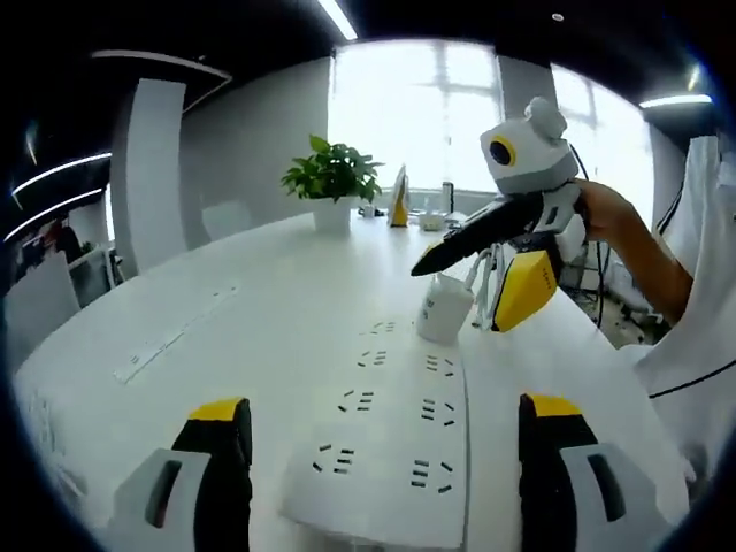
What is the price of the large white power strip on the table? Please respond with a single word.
Unknown

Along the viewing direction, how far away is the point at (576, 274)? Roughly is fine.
~201 cm

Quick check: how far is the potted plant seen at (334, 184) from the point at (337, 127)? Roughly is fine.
~181 cm

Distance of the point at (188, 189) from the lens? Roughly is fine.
~219 cm

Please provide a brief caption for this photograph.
Gripper demonstration at an office table

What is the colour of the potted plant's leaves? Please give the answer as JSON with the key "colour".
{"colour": "green"}

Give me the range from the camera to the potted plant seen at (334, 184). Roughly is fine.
~75 cm

